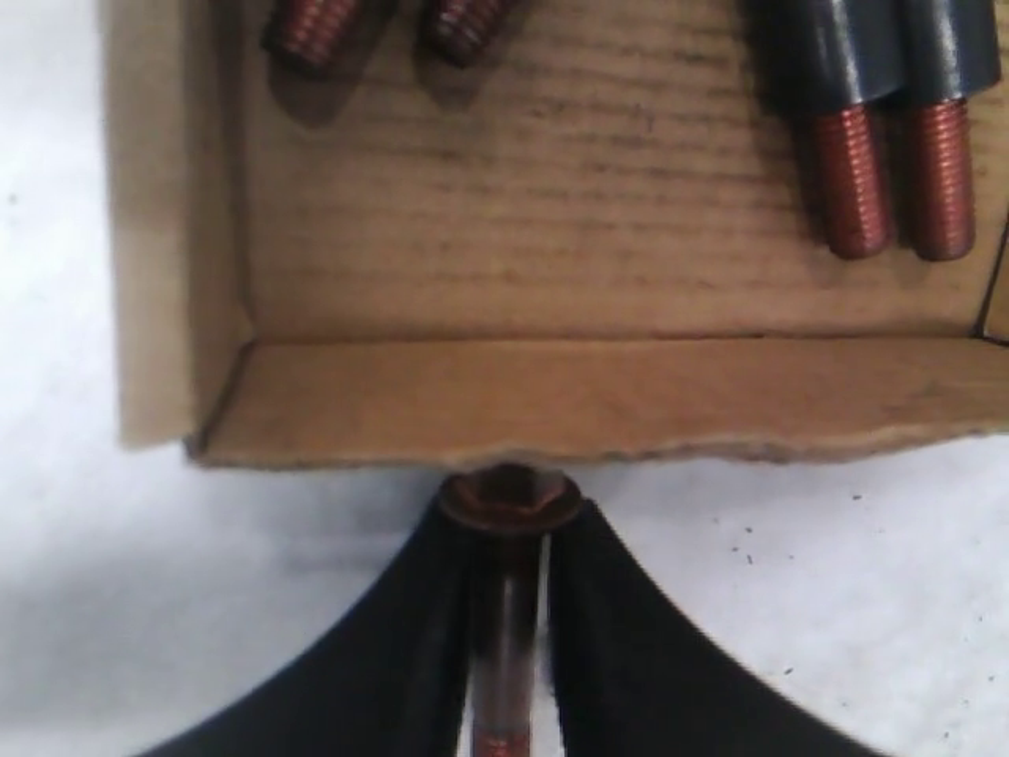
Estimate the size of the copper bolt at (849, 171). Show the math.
Real size ≈ 2.3 cm
Edges: (840, 112), (863, 258)
Size in pixels = √((863 − 840)² + (258 − 112)²) = 148 px
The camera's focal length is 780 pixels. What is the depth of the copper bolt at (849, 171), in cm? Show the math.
Depth = focal length × real size / size in pixels = 780 × 2.3 / 148 = 12.1 cm
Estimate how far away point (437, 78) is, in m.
0.103
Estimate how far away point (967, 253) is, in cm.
13.0
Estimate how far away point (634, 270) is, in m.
0.120
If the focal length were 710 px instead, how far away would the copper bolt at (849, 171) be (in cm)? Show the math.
Depth = focal length × real size / size in pixels = 710 × 2.3 / 148 = 11.0 cm
